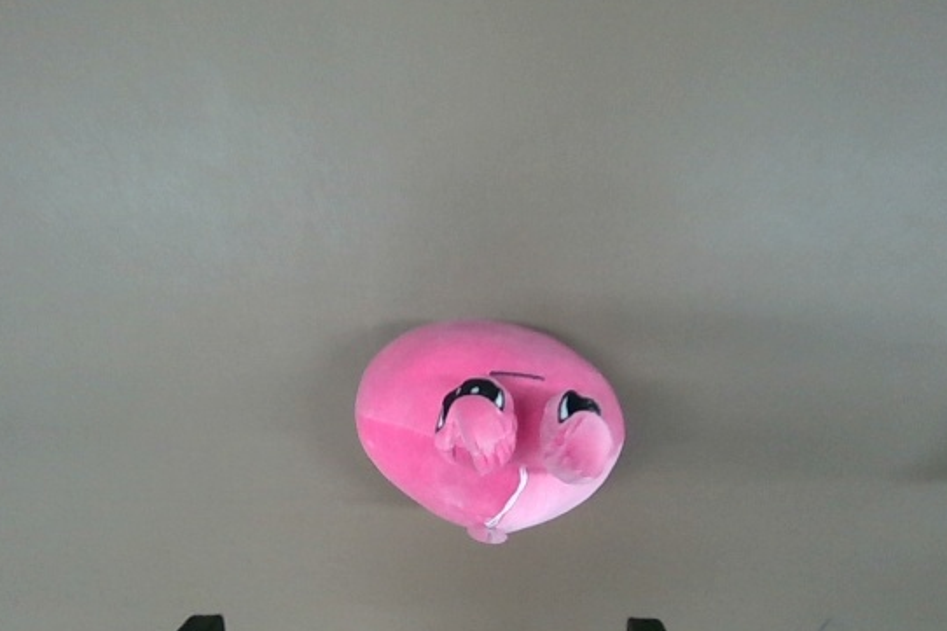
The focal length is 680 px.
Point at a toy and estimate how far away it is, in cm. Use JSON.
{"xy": [481, 413], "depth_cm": 36.3}
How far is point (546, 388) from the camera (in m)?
0.41
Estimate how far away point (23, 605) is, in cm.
57.2
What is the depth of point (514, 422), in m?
0.38
